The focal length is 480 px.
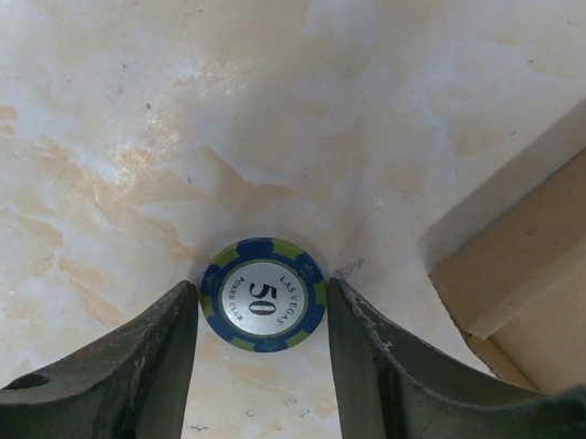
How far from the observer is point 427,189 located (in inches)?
5.55

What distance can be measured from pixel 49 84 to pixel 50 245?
0.048 metres

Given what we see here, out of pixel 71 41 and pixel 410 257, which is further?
pixel 410 257

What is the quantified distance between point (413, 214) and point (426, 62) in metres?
0.043

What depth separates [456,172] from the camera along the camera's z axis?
0.139m

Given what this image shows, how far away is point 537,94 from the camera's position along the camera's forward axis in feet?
0.435

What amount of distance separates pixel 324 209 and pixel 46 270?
0.089m

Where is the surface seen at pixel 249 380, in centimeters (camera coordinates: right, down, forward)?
(-1.5, 5.6, 16.3)

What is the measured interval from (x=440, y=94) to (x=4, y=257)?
0.139 metres

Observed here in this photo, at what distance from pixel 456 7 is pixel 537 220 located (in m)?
0.061

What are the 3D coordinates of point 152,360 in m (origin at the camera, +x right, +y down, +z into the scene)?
(-0.026, 0.026, 0.087)

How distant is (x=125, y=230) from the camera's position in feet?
0.466

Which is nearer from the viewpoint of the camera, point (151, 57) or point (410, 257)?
point (151, 57)

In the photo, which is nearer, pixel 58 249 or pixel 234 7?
pixel 234 7

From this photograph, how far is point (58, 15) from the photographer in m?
0.121

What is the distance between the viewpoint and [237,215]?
0.464 feet

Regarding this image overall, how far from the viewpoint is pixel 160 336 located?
96mm

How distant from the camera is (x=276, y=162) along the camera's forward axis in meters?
0.137

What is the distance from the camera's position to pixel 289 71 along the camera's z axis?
12.8 centimetres

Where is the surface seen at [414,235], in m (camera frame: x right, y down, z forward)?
(0.037, 0.005, 0.146)

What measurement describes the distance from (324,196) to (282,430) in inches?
3.54
